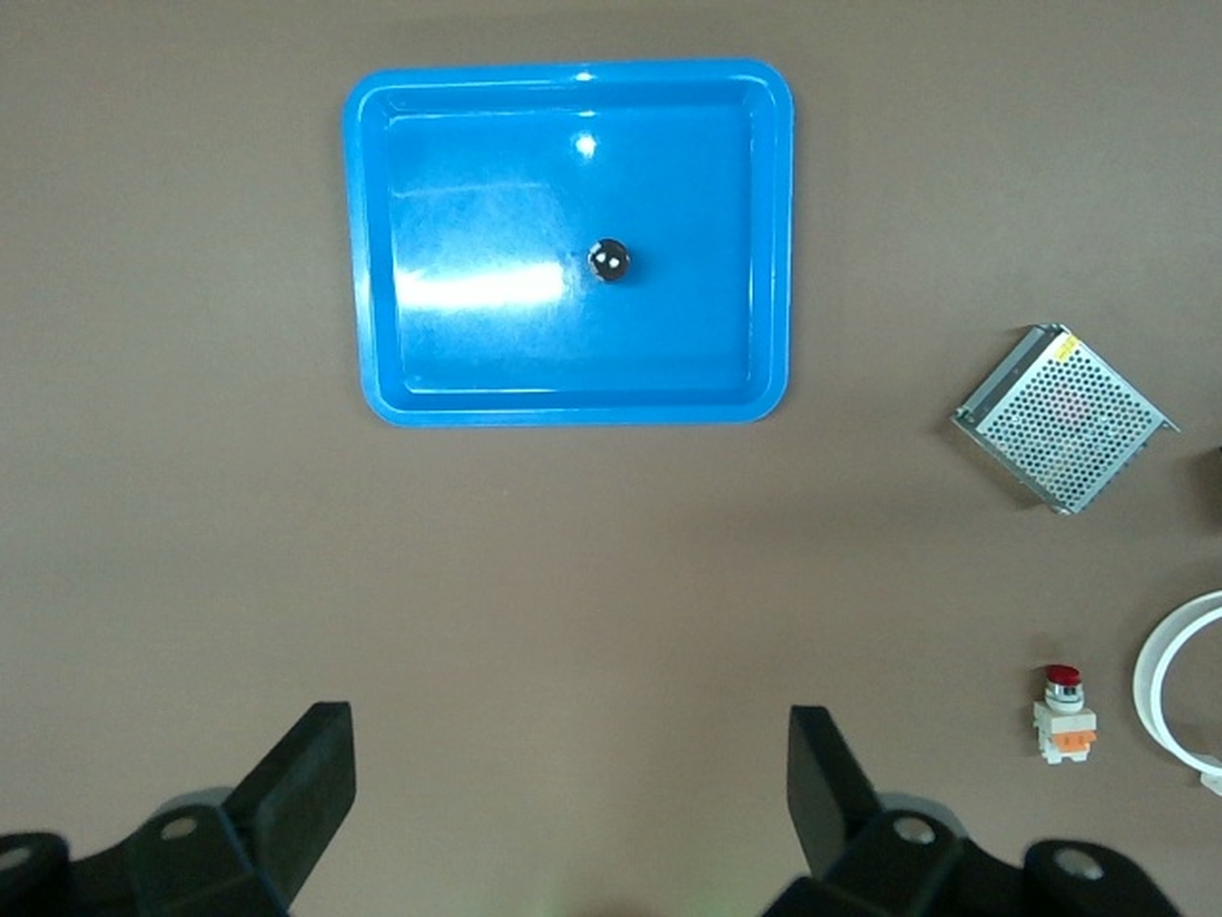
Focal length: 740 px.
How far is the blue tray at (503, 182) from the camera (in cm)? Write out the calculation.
Real span: about 33.3 cm
Edges: (351, 247), (789, 240)
Span in the image = sqrt((789 - 351)^2 + (247 - 240)^2) = 438 px
Depth = focal length * real span / span in the image = 740 * 33.3 / 438 = 56.3 cm
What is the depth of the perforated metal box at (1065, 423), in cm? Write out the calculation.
Real span: about 12.0 cm
Edges: (1000, 365), (1118, 471)
Span in the image = sqrt((1118 - 1000)^2 + (471 - 365)^2) = 159 px
Depth = focal length * real span / span in the image = 740 * 12.0 / 159 = 55.8 cm
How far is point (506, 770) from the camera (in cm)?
66.6
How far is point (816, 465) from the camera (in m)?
0.61
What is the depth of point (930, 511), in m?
0.62
